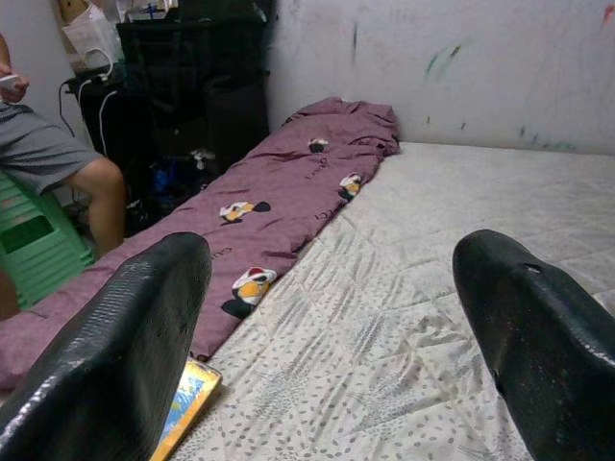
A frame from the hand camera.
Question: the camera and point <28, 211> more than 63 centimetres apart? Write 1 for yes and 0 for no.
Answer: 1

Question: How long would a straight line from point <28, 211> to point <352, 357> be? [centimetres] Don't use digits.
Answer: one hundred ten centimetres

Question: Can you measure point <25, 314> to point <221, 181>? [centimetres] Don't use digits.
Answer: fifty-nine centimetres

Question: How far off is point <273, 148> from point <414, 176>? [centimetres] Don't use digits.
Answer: forty-five centimetres

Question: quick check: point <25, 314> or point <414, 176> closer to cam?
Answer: point <25, 314>

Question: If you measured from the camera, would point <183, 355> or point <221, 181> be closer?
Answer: point <183, 355>

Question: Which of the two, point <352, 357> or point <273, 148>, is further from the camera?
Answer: point <273, 148>

